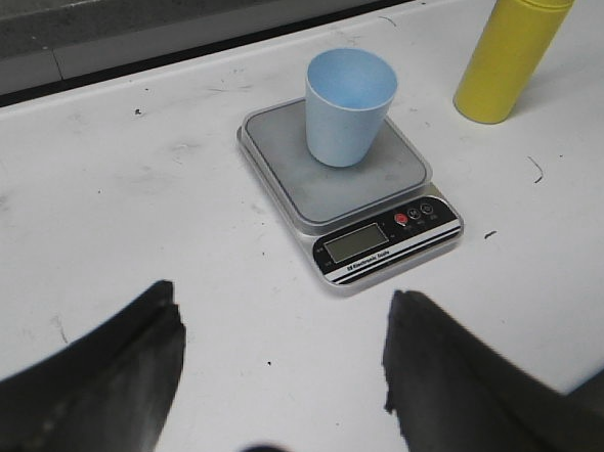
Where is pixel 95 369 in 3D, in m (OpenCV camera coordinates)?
(-0.032, 0.022, 0.078)

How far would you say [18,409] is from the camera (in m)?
0.067

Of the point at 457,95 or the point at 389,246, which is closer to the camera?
the point at 389,246

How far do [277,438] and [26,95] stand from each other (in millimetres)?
440

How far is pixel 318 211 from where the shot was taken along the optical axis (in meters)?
0.428

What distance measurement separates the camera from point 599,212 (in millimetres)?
506

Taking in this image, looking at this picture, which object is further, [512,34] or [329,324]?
[512,34]

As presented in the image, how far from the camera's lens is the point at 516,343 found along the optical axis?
417 millimetres

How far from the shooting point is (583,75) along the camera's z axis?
632mm

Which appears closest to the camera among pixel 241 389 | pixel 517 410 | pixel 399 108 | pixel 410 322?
pixel 517 410

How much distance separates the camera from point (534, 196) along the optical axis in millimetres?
510

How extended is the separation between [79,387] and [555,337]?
0.429 metres

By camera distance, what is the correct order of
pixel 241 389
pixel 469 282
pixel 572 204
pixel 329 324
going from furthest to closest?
pixel 572 204 → pixel 469 282 → pixel 329 324 → pixel 241 389

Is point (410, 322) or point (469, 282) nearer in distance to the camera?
point (410, 322)

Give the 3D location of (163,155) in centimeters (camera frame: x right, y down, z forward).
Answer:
(-13.8, -7.0, 49.4)

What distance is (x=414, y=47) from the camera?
0.634 meters

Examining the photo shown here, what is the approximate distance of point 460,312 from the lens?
0.428m

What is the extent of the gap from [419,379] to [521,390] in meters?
0.027

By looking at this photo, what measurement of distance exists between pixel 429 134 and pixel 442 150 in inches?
1.01

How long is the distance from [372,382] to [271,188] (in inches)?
7.30

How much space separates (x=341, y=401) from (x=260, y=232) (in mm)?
159

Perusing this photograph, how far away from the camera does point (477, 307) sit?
0.432m

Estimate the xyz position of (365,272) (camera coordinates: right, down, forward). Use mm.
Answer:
(53, 38, 418)
